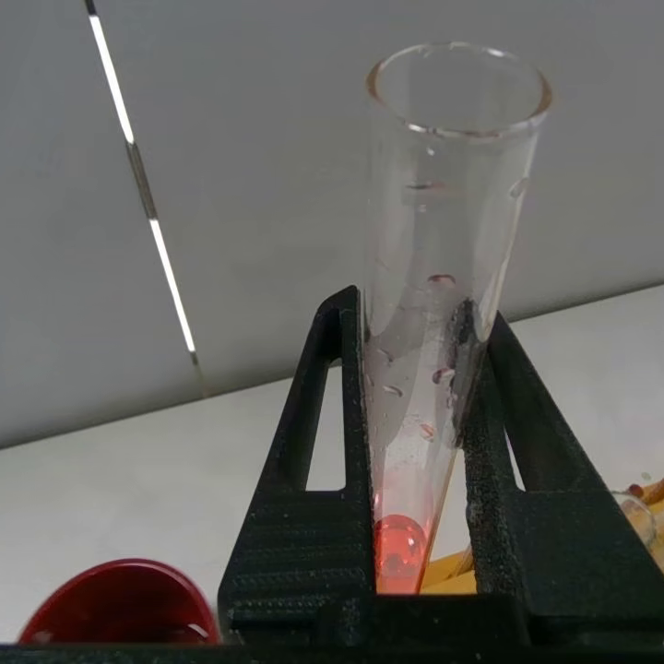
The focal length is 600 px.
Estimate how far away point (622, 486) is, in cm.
38.1
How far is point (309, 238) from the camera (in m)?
0.352
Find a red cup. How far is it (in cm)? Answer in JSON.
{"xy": [127, 602], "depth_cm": 28.1}
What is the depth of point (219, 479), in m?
0.381
